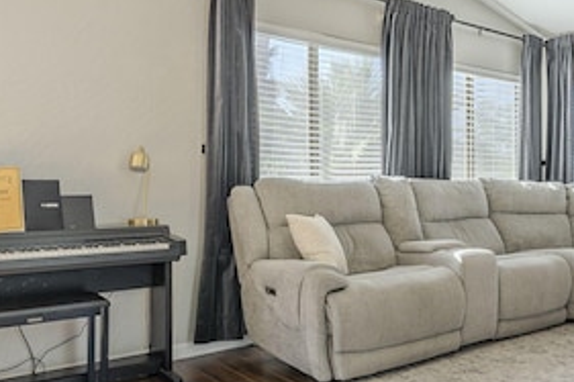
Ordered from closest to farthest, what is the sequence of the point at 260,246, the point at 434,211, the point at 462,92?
the point at 260,246, the point at 434,211, the point at 462,92

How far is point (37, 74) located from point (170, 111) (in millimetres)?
727

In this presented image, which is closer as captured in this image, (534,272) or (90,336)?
(90,336)

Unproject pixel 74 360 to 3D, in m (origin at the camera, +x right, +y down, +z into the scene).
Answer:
(-1.14, 0.94, 3.53)

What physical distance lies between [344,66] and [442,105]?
94 cm

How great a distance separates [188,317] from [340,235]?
3.52ft

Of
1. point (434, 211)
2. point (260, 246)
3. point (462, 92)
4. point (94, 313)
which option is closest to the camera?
point (94, 313)

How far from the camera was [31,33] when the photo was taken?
3.39m

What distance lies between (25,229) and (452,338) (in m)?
2.33

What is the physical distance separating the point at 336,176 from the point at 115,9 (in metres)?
1.86

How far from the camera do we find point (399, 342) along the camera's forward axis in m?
3.15

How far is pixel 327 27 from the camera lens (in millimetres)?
4394

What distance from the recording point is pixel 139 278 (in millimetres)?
3573

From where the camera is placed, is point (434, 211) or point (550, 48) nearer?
point (434, 211)

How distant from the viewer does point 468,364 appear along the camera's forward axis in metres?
3.25

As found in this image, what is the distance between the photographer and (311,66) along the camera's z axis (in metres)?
4.34

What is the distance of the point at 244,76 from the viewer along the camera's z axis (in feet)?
12.7

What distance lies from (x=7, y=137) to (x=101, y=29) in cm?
79

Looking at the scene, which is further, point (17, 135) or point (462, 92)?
point (462, 92)

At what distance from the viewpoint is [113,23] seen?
11.8 ft

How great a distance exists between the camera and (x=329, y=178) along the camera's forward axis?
443 cm

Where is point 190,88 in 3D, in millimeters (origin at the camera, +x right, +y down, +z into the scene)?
(-568, -641, 3838)

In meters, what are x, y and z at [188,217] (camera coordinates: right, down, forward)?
(-0.58, 0.16, 3.83)
